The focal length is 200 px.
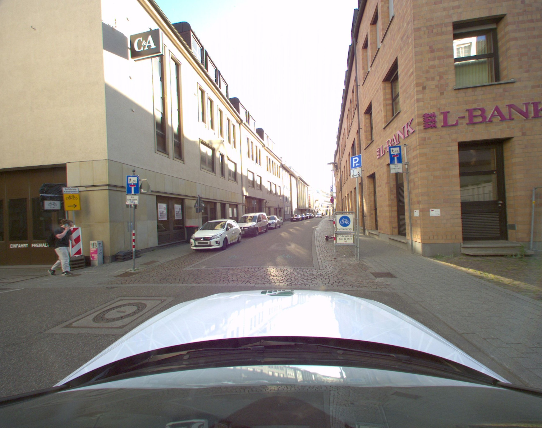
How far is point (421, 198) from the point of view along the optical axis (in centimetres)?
657

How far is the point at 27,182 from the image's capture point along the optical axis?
8.91 metres

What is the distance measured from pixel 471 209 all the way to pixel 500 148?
2.06m

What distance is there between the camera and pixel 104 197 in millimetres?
7923

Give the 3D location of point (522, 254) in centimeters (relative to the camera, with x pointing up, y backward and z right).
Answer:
(-123, -607, 741)

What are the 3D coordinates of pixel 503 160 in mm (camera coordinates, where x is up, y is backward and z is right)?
(1642, -6474, 7297)

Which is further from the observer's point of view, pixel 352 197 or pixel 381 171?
pixel 352 197

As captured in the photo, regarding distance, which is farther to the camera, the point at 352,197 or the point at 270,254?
the point at 352,197

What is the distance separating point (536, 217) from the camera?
602cm

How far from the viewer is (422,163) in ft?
21.5

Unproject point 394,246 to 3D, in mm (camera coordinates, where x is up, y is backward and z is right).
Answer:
(-1372, -8435, 4988)

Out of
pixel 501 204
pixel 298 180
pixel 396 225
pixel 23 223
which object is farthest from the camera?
pixel 298 180

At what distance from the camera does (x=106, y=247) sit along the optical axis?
7897 millimetres

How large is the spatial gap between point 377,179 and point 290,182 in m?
41.5

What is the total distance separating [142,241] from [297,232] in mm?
10115

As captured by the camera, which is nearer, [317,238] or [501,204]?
[501,204]

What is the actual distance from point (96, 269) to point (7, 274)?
317 centimetres

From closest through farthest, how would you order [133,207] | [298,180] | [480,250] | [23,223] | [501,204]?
[480,250] → [501,204] → [133,207] → [23,223] → [298,180]

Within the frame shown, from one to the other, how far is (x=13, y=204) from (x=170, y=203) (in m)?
6.32

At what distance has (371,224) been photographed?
12.1 metres

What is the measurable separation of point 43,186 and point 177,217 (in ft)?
18.1

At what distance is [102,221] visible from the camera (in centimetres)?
792

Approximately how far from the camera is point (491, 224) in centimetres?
658
